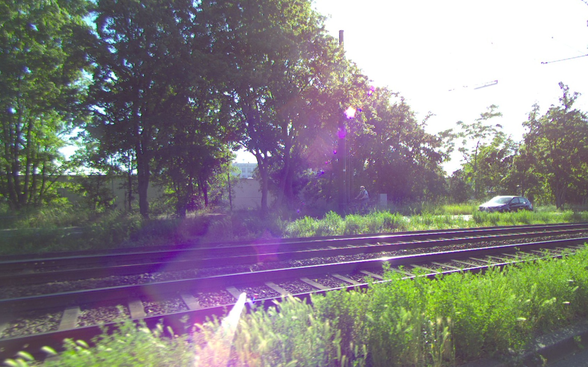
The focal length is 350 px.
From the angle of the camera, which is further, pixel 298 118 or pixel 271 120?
pixel 271 120

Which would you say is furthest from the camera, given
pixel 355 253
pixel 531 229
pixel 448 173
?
pixel 448 173

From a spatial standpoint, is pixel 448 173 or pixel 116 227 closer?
pixel 116 227

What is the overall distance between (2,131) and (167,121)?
36.1 ft

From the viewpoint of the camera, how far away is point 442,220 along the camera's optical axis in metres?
14.3

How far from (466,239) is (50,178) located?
26.1 meters

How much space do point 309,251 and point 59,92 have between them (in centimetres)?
1476

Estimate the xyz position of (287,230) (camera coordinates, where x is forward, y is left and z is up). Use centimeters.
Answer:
(1089, 20, -141)

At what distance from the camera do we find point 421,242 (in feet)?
32.2

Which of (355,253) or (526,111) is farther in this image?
(526,111)

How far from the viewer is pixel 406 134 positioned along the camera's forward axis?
3354 cm

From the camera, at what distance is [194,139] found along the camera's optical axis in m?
18.4

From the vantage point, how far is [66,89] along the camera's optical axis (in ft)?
47.0

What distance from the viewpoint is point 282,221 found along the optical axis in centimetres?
1088

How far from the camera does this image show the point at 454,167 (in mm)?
37142

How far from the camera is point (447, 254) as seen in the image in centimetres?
794

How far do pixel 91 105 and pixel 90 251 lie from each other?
915 cm

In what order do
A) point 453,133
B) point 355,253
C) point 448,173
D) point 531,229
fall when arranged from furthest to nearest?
point 453,133
point 448,173
point 531,229
point 355,253

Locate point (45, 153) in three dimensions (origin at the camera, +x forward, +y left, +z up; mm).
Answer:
(20871, 14426, 1641)

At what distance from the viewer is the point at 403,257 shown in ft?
24.1

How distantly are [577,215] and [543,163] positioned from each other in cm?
1372

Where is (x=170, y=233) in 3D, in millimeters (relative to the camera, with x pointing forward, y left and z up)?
(9332, 3264, -1279)

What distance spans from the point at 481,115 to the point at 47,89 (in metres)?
48.2
